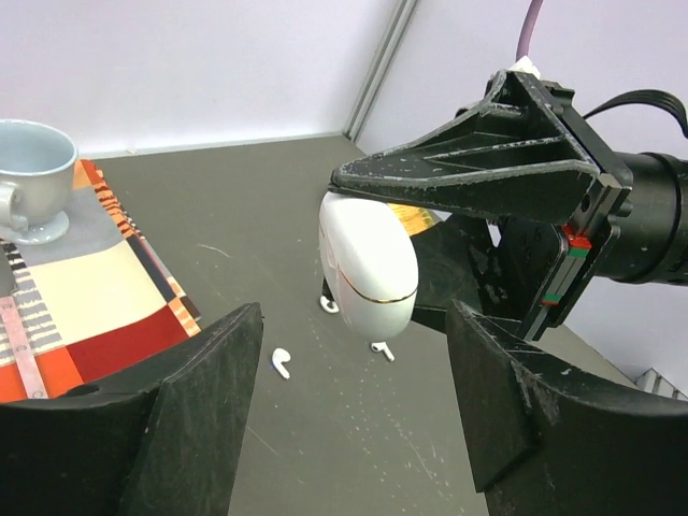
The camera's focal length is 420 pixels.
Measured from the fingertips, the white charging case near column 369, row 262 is three centimetres away.
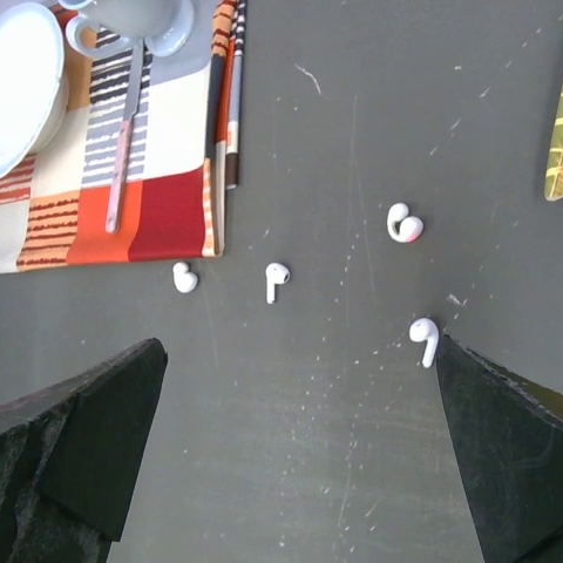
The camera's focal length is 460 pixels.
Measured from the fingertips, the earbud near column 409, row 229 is nineteen centimetres away.
